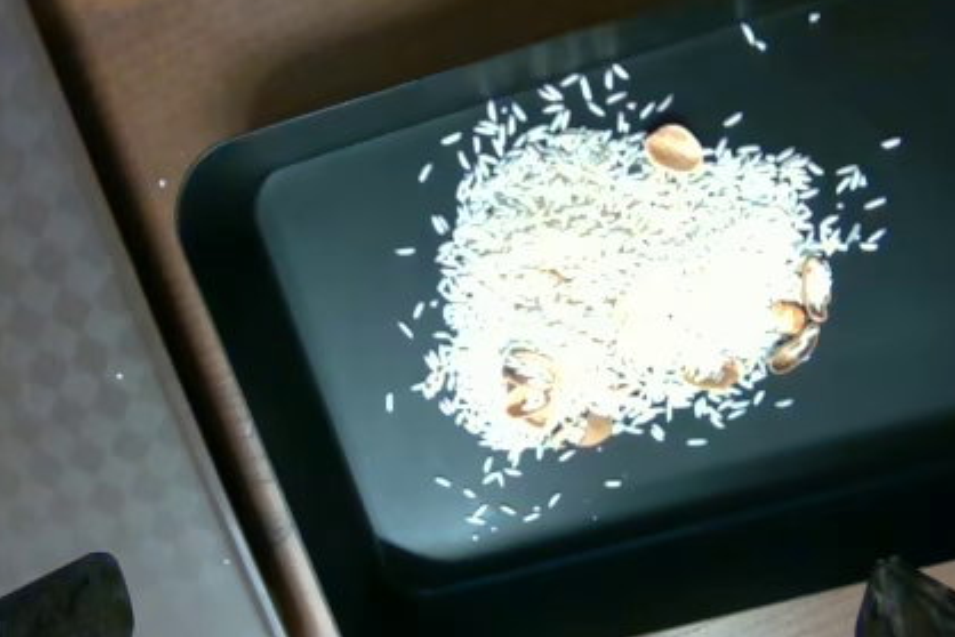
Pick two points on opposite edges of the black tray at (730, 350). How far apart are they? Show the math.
Real size: about 18.4 cm
Endpoints: (651, 17), (789, 594)
Size in the image = sqrt((789 - 651)^2 + (594 - 17)^2) = 593 px
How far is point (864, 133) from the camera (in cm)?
23.4
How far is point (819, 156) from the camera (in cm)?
23.6
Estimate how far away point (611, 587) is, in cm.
26.3
